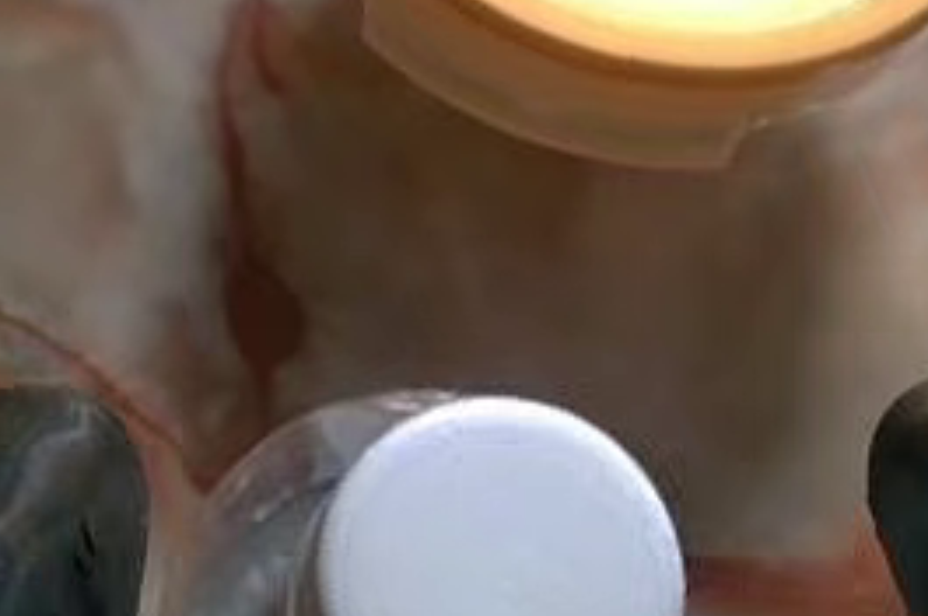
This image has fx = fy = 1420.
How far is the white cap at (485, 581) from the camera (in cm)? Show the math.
True span: about 2.7 cm
Edge pixels: (320, 581), (681, 581)
Span in the image = 681 - 320 = 361 px
Depth = focal length * true span / span in the image = 1420 * 2.7 / 361 = 10.6 cm
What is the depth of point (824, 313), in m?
0.273
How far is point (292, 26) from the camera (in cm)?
27.8
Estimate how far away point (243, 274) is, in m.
0.259
